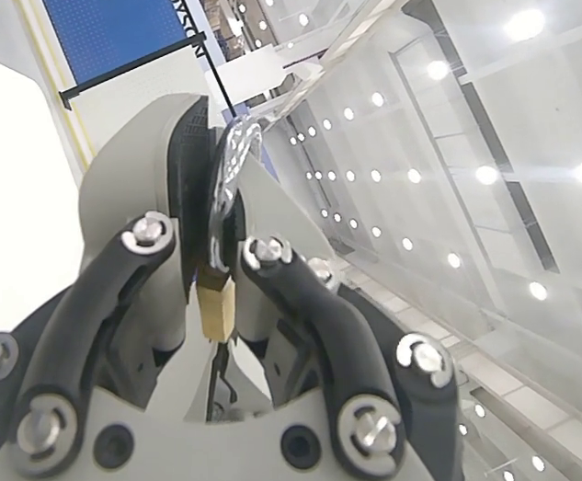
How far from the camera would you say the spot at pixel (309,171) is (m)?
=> Approximately 9.56 meters.
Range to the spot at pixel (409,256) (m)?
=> Estimated at 10.14 meters.
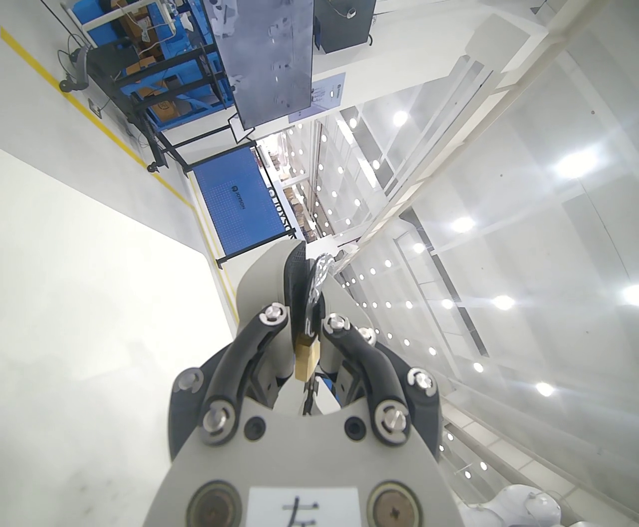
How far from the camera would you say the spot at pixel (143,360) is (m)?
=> Approximately 0.31 meters.
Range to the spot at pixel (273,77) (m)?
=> Estimated at 2.12 meters.
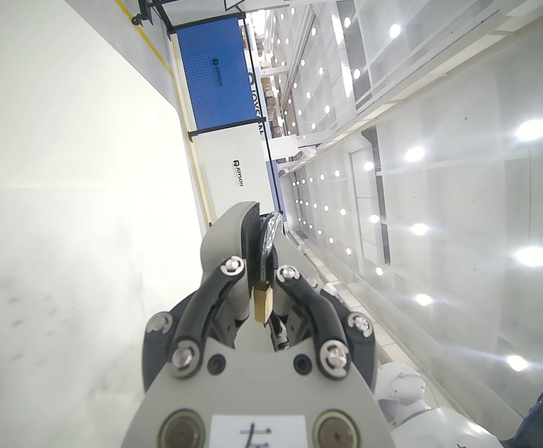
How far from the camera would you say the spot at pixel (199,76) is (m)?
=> Approximately 2.76 meters.
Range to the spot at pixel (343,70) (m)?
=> Estimated at 6.76 meters.
